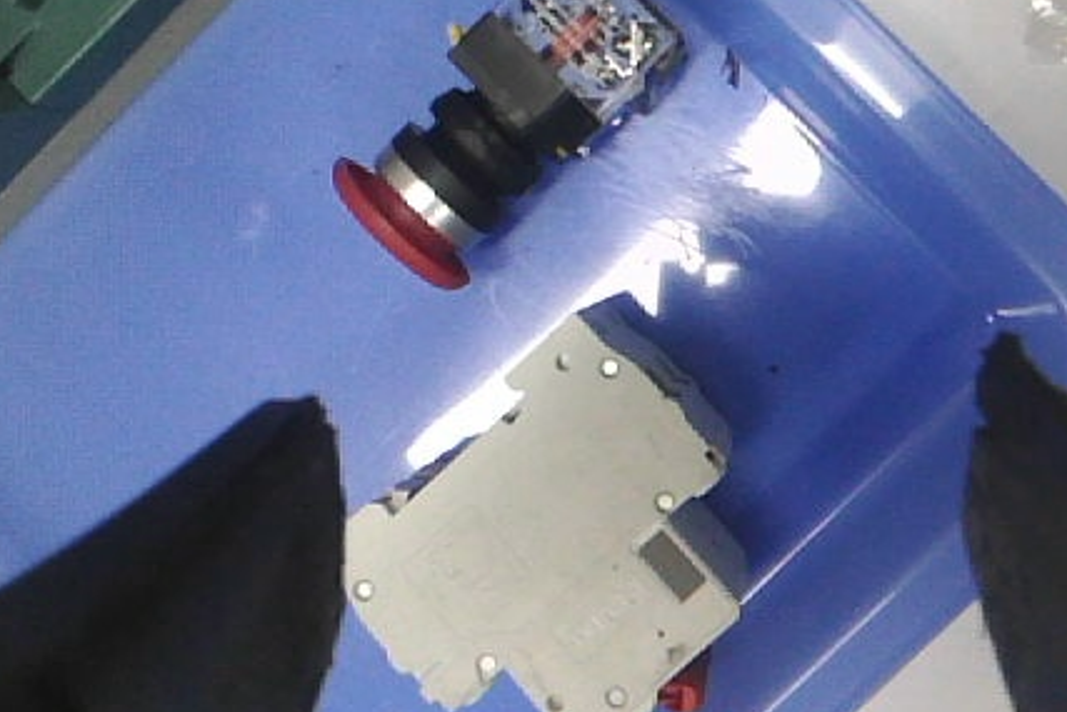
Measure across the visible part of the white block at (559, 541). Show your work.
True span: about 6.1 cm
Endpoints: (468, 443), (678, 670)
Span in the image = sqrt((678 - 468)^2 + (670 - 443)^2) = 309 px
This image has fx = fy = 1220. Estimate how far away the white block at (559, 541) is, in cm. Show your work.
Distance from the camera = focal length * true span / span in the image = 1220 * 6.1 / 309 = 24.1 cm
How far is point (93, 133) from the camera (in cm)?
29.4
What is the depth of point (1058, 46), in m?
0.274
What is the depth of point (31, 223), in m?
0.304
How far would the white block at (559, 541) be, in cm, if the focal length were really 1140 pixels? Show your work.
Distance from the camera = focal length * true span / span in the image = 1140 * 6.1 / 309 = 22.5 cm
